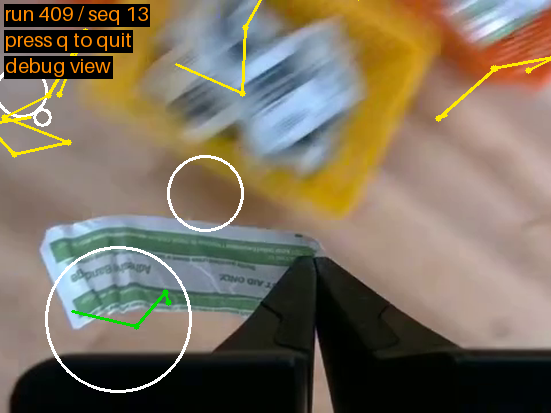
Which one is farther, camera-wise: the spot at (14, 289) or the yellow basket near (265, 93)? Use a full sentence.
For the spot at (14, 289) versus the yellow basket near (265, 93), the deeper object is the spot at (14, 289).
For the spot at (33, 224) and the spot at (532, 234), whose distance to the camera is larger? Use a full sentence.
Between the spot at (33, 224) and the spot at (532, 234), the object deeper in the scene is the spot at (532, 234).
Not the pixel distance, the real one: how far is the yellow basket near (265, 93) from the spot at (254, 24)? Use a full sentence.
The distance of the yellow basket near (265, 93) from the spot at (254, 24) is about 40 millimetres.
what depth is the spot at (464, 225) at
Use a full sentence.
The z-distance from the camera to the spot at (464, 225) is 284 millimetres.
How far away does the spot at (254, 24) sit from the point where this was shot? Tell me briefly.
The spot at (254, 24) is at a depth of 214 millimetres.
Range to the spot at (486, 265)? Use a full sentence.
Seen from the camera, the spot at (486, 265) lies at a depth of 290 millimetres.
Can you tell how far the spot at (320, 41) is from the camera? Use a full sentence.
From the look of it, the spot at (320, 41) is 221 millimetres from the camera.
